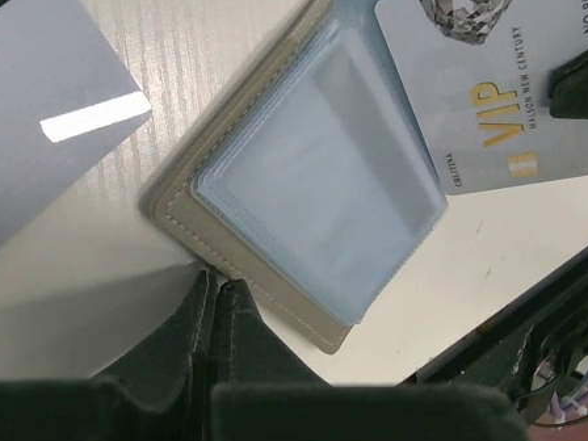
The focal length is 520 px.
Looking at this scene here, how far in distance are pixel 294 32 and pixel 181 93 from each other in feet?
0.12

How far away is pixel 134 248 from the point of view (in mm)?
130

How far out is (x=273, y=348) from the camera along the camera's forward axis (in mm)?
92

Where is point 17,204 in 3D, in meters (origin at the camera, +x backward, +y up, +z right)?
(-0.106, 0.004, -0.060)

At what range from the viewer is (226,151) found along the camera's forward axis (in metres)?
0.13

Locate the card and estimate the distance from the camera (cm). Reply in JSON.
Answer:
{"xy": [508, 67], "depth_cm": 14.9}

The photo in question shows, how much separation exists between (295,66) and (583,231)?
0.27 meters

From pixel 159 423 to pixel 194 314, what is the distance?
66mm

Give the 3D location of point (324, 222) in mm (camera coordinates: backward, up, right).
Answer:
(-159, -1, 9)

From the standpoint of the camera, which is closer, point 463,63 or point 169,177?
point 169,177

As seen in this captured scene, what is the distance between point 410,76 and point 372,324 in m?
0.10

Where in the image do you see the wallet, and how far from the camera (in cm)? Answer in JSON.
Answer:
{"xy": [311, 180], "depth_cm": 15.1}

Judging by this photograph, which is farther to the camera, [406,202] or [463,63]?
[406,202]

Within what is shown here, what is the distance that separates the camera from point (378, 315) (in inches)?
8.55

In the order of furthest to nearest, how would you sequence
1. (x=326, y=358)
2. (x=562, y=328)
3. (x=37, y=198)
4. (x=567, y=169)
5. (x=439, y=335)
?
1. (x=562, y=328)
2. (x=439, y=335)
3. (x=326, y=358)
4. (x=567, y=169)
5. (x=37, y=198)

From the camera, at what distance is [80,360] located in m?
0.13

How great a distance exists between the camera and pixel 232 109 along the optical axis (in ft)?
0.43

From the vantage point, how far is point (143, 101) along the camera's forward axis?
0.12 metres

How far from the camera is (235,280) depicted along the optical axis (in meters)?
0.14
